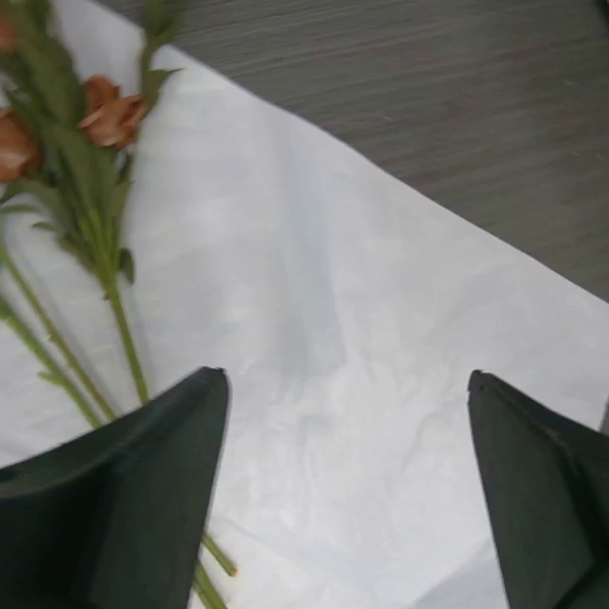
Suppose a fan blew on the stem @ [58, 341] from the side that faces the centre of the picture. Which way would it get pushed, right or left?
left
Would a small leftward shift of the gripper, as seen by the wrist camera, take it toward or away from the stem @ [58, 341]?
toward
